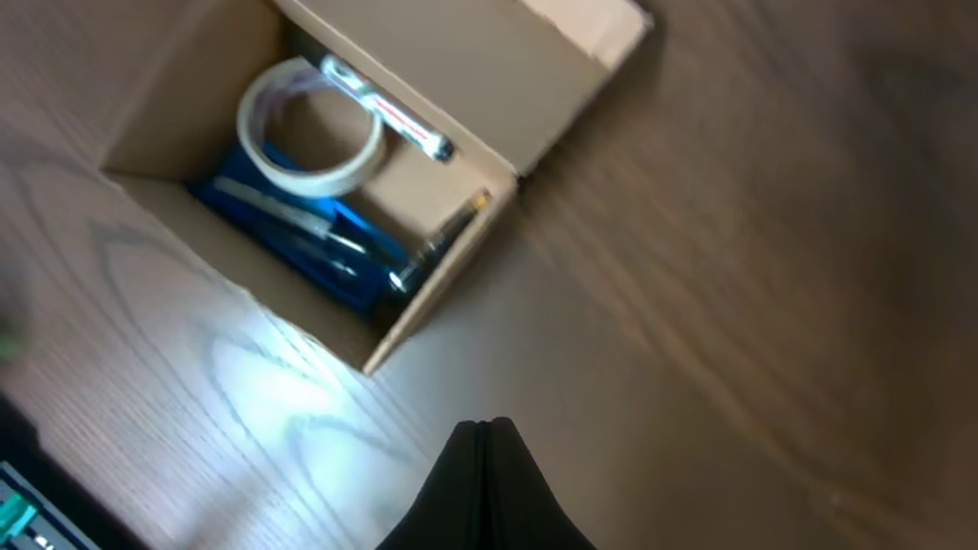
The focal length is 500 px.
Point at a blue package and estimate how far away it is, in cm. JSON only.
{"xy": [352, 274], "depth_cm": 33.5}
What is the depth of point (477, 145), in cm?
25.9
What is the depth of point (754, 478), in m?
0.354
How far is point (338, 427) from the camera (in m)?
0.373
